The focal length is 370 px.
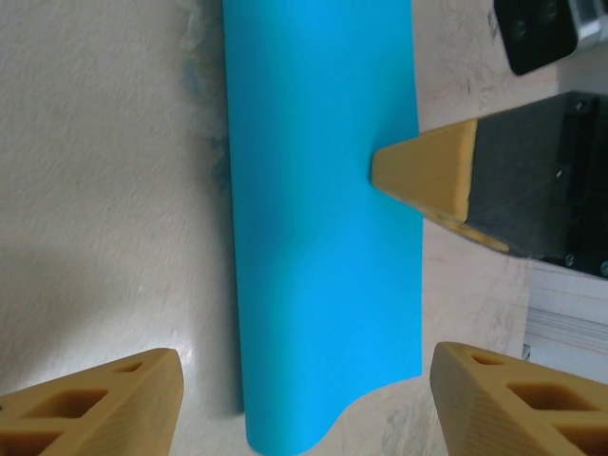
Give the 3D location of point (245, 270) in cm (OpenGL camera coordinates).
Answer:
(-2.0, -1.6, -13.3)

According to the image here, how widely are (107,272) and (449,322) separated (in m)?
0.302

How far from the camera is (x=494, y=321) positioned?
0.454m

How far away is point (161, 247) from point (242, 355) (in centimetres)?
5.4

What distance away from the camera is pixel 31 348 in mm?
94

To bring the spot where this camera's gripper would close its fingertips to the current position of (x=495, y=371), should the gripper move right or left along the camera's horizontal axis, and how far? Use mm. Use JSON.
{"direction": "right", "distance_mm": 38}

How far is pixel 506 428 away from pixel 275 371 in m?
0.089

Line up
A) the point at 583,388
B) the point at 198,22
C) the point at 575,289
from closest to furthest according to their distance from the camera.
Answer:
the point at 583,388, the point at 198,22, the point at 575,289

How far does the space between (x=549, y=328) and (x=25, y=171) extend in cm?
77.0

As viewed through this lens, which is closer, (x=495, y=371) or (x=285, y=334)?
(x=495, y=371)

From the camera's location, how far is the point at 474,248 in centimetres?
35.6

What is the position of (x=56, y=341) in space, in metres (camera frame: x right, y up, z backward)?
(-0.066, -0.031, -0.099)

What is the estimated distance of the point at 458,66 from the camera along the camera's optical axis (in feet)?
0.903

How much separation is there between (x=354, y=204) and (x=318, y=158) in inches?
1.01

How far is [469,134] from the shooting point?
12.7 centimetres

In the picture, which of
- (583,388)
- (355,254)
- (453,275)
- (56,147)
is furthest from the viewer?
(453,275)

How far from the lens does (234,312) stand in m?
0.143

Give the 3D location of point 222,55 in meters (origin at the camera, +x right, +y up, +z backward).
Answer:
(-0.026, 0.058, -0.126)

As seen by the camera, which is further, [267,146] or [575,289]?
[575,289]

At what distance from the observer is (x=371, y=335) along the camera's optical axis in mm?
158

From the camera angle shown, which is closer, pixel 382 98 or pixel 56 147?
pixel 56 147

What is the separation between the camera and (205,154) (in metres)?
0.125

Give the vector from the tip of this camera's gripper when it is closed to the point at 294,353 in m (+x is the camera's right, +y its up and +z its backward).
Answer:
(-0.003, -0.013, -0.042)

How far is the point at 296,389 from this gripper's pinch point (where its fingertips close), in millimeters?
52

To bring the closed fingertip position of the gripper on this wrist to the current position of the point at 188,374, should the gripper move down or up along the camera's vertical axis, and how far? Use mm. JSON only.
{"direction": "down", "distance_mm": 19}

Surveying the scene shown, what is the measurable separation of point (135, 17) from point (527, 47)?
0.164m

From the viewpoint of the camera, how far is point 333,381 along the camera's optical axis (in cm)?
14.8
